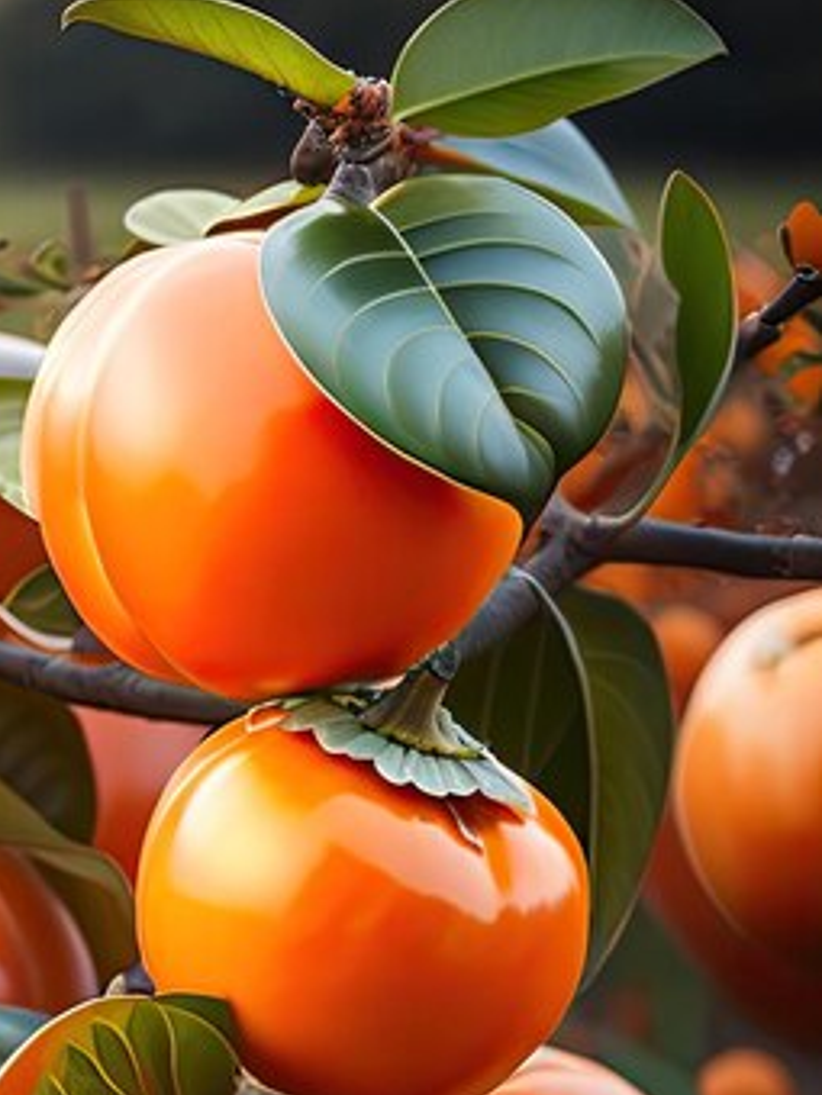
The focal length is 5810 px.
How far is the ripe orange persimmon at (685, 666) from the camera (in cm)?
132.8
